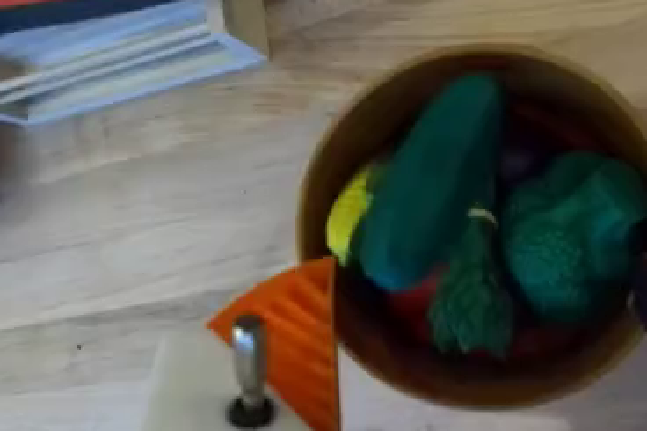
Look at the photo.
the vegetable size along longest axis: 3.5 inches.
the vegetable measured width: 1.4 inches.
